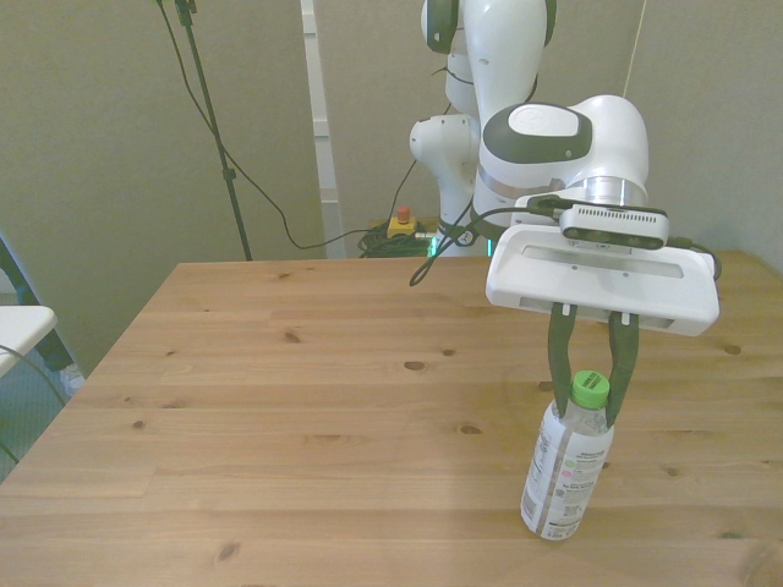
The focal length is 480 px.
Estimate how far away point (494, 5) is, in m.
0.582
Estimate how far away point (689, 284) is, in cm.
41.6
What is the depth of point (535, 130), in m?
0.471
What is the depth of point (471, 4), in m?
0.614
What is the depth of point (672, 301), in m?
0.411
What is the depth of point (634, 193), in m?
0.443
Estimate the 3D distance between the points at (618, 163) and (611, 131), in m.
0.039
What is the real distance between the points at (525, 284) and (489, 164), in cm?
14.0
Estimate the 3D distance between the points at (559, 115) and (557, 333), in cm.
22.1
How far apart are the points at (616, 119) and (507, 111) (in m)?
0.110
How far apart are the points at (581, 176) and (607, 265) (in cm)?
9.5
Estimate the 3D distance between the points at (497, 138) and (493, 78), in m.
0.188
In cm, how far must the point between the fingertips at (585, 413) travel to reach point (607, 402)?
2.0
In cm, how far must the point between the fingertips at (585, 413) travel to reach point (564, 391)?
2.5
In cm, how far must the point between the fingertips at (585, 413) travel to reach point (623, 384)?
3.9
